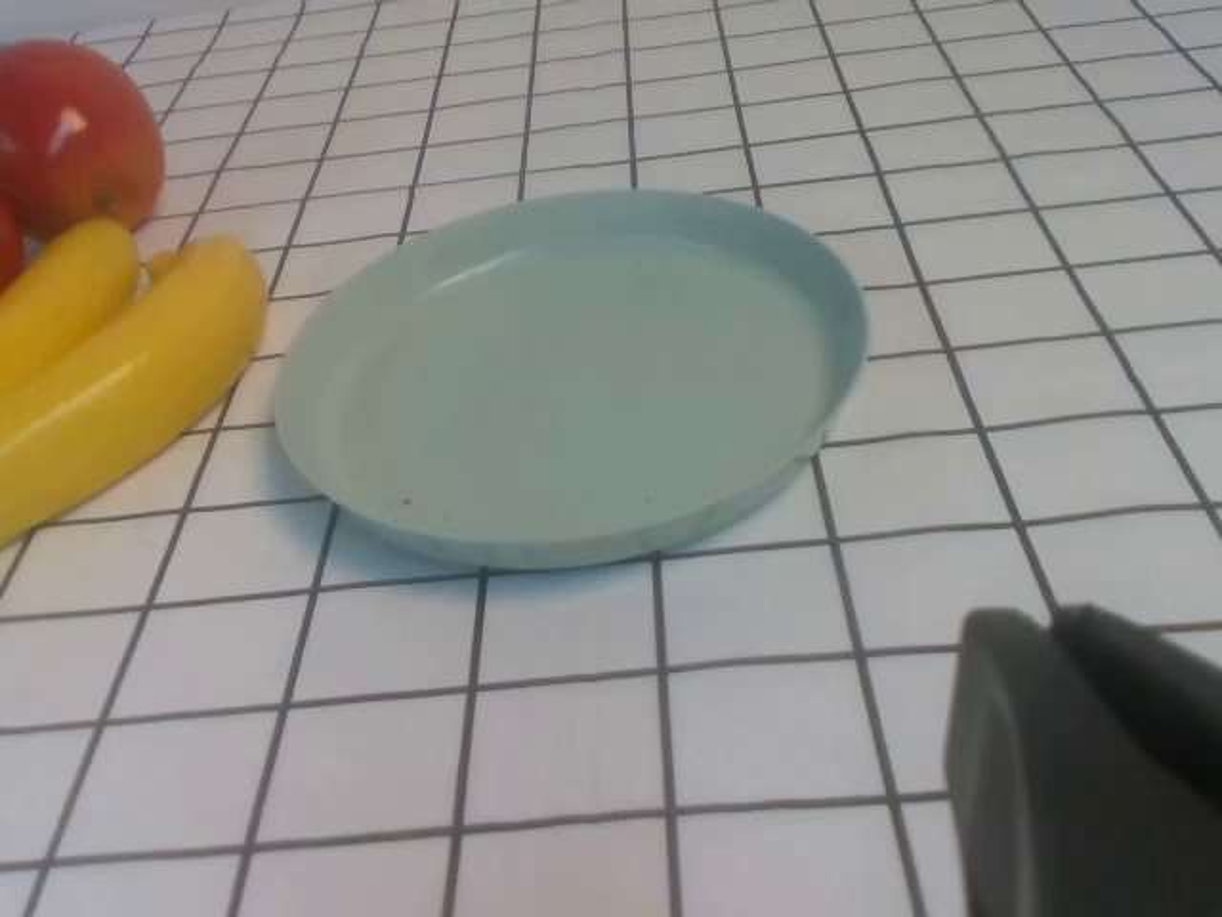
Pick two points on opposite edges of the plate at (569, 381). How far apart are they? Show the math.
Physical span ≈ 19.1 cm
Edges: (279, 429), (864, 332)
Span in the image = √((864 − 279)² + (429 − 332)²) = 593 px
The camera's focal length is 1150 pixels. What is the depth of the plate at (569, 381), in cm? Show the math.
Distance from the camera = focal length × physical span ÷ span in the image = 1150 × 19.1 ÷ 593 = 37.0 cm
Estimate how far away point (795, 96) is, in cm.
54.9
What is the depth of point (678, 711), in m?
0.293
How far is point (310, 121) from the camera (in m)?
0.601
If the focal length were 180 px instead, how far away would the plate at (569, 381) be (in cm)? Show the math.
Distance from the camera = focal length × physical span ÷ span in the image = 180 × 19.1 ÷ 593 = 5.8 cm
